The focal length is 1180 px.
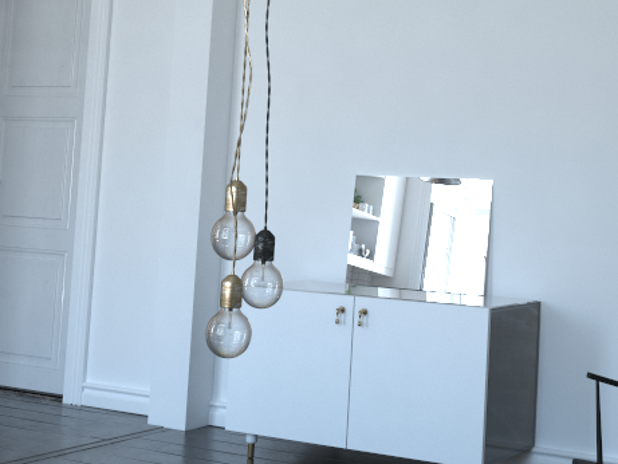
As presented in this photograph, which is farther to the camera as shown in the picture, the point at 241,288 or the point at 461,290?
the point at 461,290

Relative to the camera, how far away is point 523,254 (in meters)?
5.08

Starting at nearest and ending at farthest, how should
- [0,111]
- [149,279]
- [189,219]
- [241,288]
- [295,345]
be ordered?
[241,288]
[295,345]
[189,219]
[149,279]
[0,111]

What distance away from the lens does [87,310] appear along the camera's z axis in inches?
250

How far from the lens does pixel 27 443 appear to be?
544 cm

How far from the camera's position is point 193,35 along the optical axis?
19.0 ft

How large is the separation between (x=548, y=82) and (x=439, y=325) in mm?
1184

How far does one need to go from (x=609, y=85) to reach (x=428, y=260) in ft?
3.69

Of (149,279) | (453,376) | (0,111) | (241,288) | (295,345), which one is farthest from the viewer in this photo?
(0,111)

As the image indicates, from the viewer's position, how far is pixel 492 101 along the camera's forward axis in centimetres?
516

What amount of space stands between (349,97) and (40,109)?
199 centimetres

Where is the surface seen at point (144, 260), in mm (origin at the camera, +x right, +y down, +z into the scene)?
(-829, 138, 6197)

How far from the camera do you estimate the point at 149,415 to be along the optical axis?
19.4 ft

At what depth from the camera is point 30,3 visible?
6.72 metres

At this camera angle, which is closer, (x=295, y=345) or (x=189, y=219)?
(x=295, y=345)

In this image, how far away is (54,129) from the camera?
6.61 m

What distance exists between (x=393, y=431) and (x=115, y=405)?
1.96m

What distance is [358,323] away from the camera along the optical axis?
4.82 metres

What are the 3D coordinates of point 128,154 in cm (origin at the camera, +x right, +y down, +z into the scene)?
(-93, -41, 626)

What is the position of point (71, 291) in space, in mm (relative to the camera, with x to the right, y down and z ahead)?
(-1223, 299, 6412)

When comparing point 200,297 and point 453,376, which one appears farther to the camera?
point 200,297

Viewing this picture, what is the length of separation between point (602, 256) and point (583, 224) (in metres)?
0.16

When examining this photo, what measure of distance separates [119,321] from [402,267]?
1687mm
